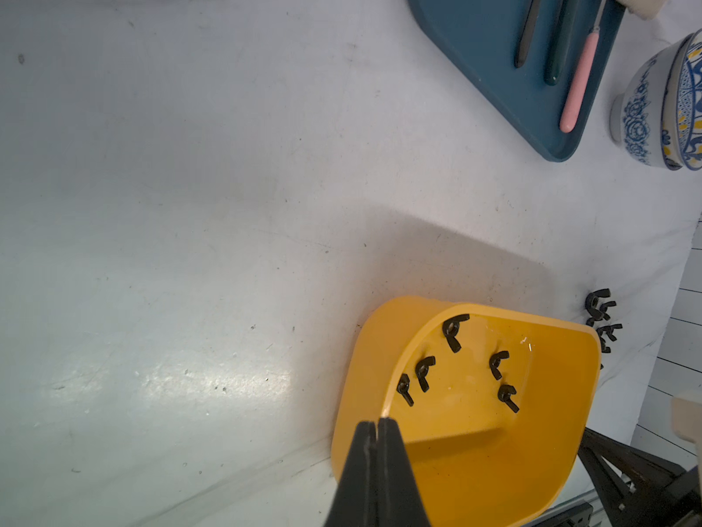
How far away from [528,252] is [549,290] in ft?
0.224

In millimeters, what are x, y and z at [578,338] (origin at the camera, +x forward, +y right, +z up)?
(257, 206, -64)

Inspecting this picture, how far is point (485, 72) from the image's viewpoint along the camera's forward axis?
21.8 centimetres

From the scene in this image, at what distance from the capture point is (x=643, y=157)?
0.957ft

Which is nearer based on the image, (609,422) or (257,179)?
(257,179)

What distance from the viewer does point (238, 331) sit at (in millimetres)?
176

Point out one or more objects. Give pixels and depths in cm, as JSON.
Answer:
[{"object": "box", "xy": [482, 456], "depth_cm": 27.9}]

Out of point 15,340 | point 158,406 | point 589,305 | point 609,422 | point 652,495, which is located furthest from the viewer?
point 609,422

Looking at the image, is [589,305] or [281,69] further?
[589,305]

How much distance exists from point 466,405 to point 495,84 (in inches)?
10.30

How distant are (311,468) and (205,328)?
129mm

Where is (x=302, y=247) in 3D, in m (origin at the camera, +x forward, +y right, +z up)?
(0.184, -0.029, 0.009)

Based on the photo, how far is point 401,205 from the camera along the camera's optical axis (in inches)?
8.32

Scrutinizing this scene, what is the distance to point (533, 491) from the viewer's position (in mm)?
254

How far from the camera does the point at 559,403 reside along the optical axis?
10.78 inches

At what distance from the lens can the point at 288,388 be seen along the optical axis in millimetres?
198

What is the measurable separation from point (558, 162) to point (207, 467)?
38.2cm

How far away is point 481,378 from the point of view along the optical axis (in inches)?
10.90
